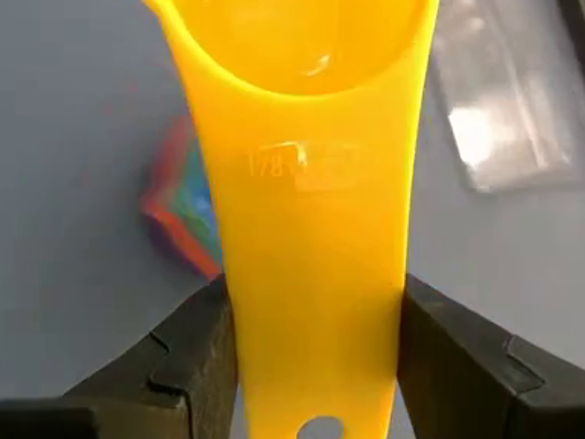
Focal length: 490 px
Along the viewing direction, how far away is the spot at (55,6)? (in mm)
242
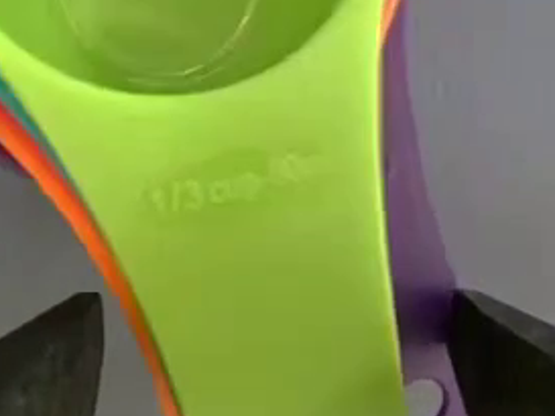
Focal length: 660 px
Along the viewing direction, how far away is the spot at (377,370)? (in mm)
84
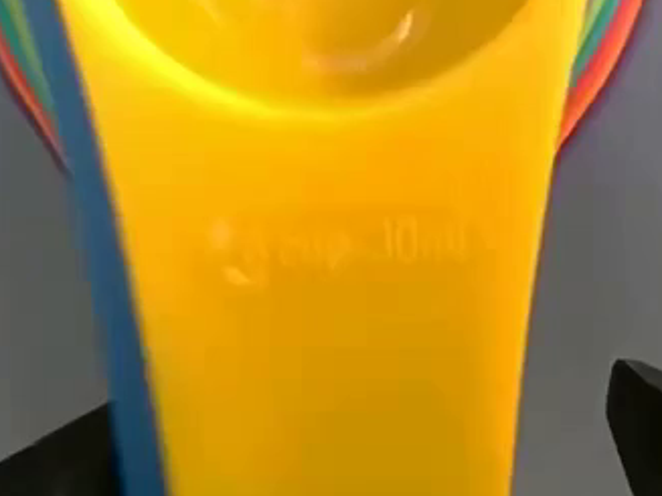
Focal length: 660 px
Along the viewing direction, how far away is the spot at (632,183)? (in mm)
138
